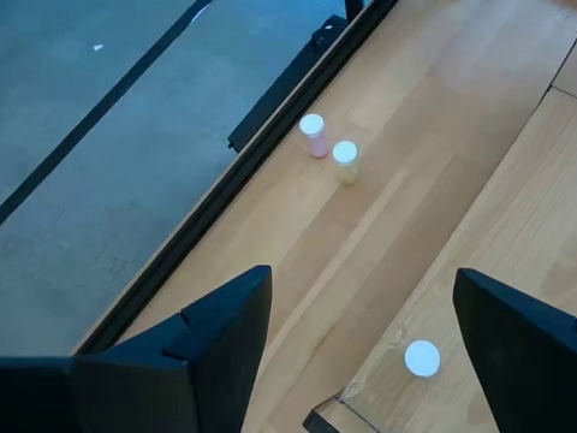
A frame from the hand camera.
The side-to-side move that centers the gripper on the white-capped bottle at pixel (423, 359) is 6.2 cm to the right.
The left-right offset of the pink bottle at pixel (315, 134) with respect to the end effector is 2.7 cm to the left.
To line the gripper up with the white-capped bottle at pixel (423, 359) in its own frame, it must move 14.8 cm down.
The axial distance from the jaws to the yellowish bottle at pixel (345, 161) is 31.8 cm.
